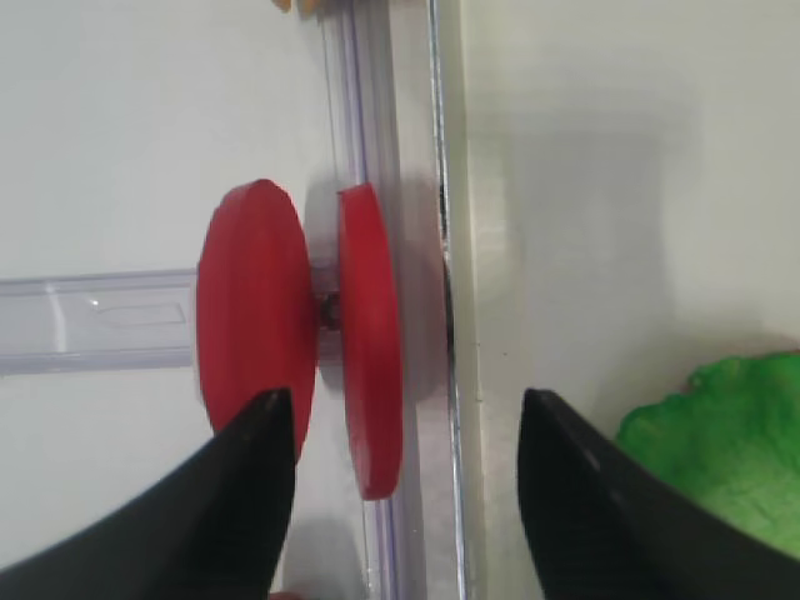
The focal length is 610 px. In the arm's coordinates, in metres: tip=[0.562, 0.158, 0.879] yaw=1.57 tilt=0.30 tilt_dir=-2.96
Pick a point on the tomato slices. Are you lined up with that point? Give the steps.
Tomato slices: pixel (258, 306)
Going straight down, the gripper lands at: (409, 391)
Offset right in the image ≈ -0.038 m
Offset up in the image ≈ 0.018 m
Image right, in the arm's axes = (cos(yaw), sin(yaw)) = (cos(1.57), sin(1.57)) = (0.001, 1.000)
Image up, in the arm's axes = (-sin(yaw), cos(yaw)) = (-1.000, 0.001)
Move = offset right × image right + offset up × image up = -0.038 × (0.001, 1.000) + 0.018 × (-1.000, 0.001) = (-0.018, -0.038) m
New position = tip + move = (0.562, 0.158) + (-0.018, -0.038) = (0.544, 0.120) m
Distance to move = √((-0.018)² + (-0.038)²) = 0.042 m
Lined up (within 0.02 m)? 0.042 ≥ 0.02, so no
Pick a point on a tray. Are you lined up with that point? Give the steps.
Tray: pixel (599, 188)
Going straight down, the gripper lands at: (409, 391)
Offset right in the image ≈ 0.060 m
Offset up in the image ≈ 0.049 m
Image right, in the arm's axes = (cos(yaw), sin(yaw)) = (cos(1.57), sin(1.57)) = (0.001, 1.000)
Image up, in the arm's axes = (-sin(yaw), cos(yaw)) = (-1.000, 0.001)
Move = offset right × image right + offset up × image up = 0.060 × (0.001, 1.000) + 0.049 × (-1.000, 0.001) = (-0.049, 0.060) m
New position = tip + move = (0.562, 0.158) + (-0.049, 0.060) = (0.513, 0.218) m
Distance to move = √((-0.049)² + 0.060²) = 0.077 m
Lined up (within 0.02 m)? 0.077 ≥ 0.02, so no
